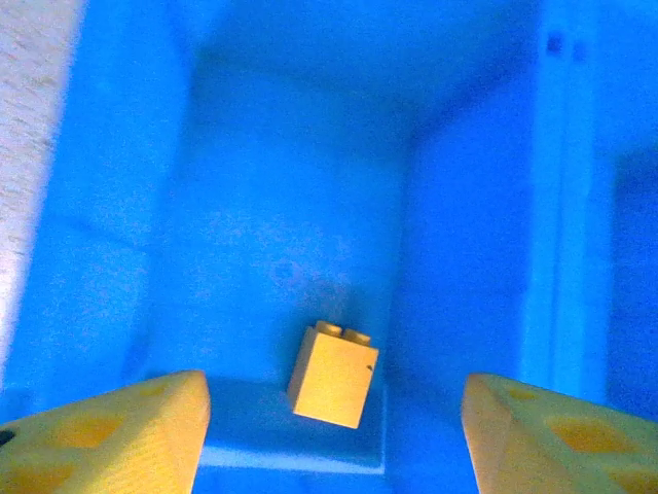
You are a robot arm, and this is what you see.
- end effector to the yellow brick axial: 7.3 cm
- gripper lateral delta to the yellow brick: left by 0.1 cm
